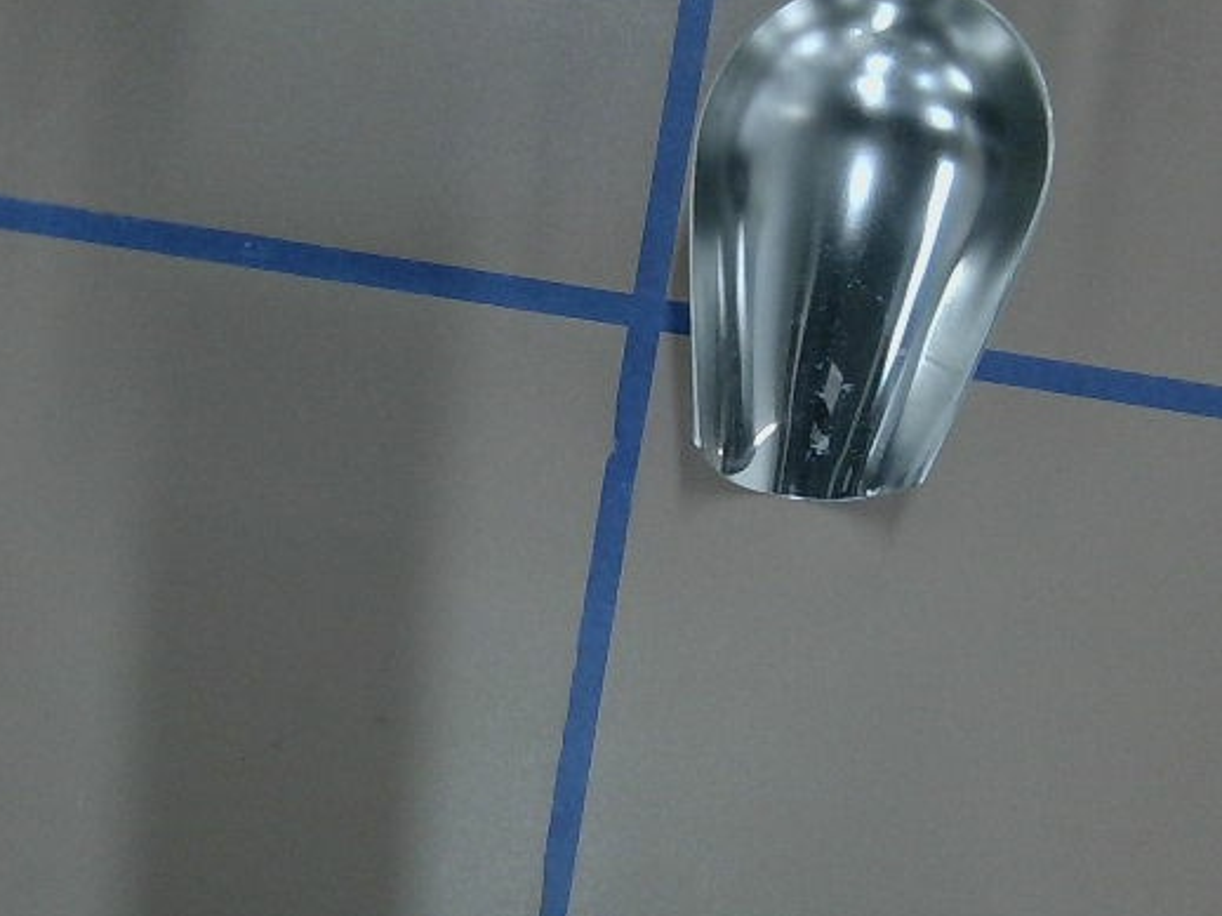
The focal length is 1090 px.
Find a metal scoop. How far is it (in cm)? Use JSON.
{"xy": [869, 250], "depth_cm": 29.6}
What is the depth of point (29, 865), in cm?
33.9
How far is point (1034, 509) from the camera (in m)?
0.337
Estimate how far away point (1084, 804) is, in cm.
34.4
